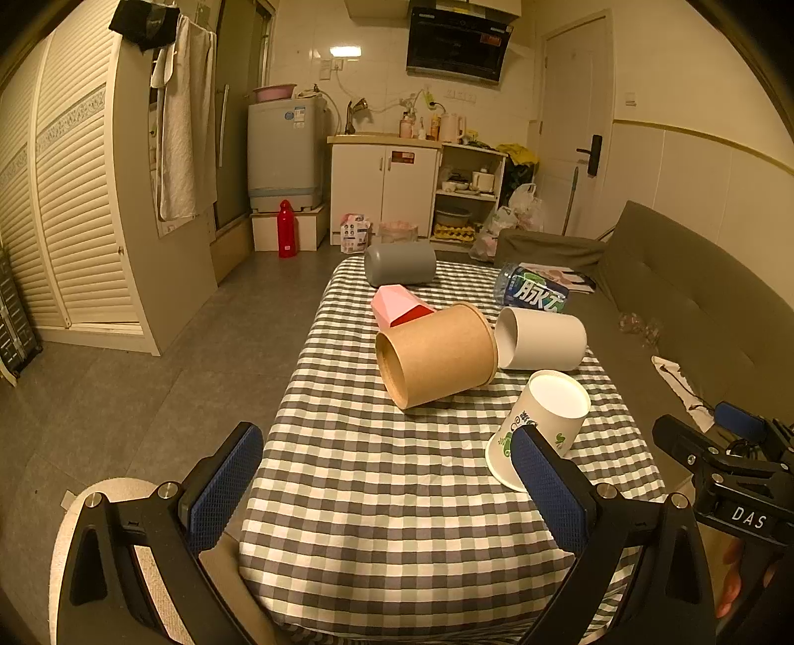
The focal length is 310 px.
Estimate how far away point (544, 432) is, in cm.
17.8
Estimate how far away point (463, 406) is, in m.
0.282
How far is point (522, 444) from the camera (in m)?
0.096
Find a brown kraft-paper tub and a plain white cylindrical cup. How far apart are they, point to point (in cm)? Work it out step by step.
Brown kraft-paper tub: pixel (439, 354), depth ~ 24.0 cm
Plain white cylindrical cup: pixel (533, 339), depth ~ 29.1 cm
Difference in the image plane ~ 11.1 cm
Depth difference = 29.1 - 24.0 = 5.1 cm
Distance = sqrt(difference in the image plane**2 + depth difference**2) = sqrt(11.1**2 + 5.1**2) = 12.2 cm
